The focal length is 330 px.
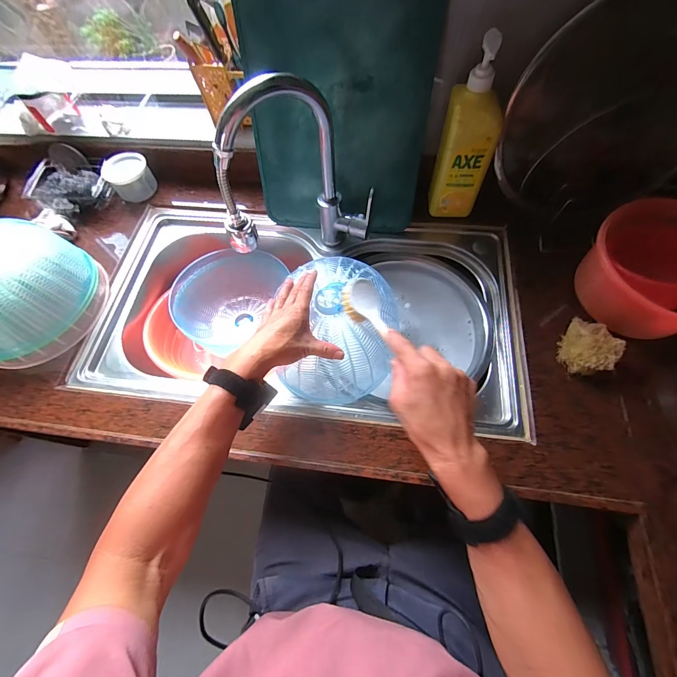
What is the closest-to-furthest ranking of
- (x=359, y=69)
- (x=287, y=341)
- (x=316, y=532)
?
1. (x=287, y=341)
2. (x=359, y=69)
3. (x=316, y=532)

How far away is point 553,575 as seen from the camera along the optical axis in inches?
11.99

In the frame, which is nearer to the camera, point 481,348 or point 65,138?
point 481,348

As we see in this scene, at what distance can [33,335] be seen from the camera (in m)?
0.541

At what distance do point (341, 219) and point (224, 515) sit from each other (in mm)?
984

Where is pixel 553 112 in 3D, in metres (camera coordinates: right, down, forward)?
(0.389, -0.409, 0.601)

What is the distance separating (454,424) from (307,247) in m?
0.505

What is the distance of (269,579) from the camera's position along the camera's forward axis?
0.496 metres

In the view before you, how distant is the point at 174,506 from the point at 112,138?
0.788m

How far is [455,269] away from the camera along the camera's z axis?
67.5 centimetres

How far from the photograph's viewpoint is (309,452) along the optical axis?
49.7 cm

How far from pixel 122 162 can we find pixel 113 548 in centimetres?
74.4

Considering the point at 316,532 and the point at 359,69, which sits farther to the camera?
the point at 316,532

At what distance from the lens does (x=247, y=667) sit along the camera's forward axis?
0.303 metres

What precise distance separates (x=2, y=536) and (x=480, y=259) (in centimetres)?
198.4

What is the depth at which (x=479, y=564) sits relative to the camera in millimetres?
322

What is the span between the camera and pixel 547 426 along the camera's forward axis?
505 millimetres

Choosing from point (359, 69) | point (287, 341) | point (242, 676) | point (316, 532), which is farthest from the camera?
point (316, 532)

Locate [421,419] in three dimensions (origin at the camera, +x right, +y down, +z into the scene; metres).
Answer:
(0.082, 0.080, 0.332)

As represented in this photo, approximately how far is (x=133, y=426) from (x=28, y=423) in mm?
166

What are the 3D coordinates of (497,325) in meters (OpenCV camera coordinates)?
(0.288, -0.024, 0.605)

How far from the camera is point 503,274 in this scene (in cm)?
63.8

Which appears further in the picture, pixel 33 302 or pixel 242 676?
pixel 33 302
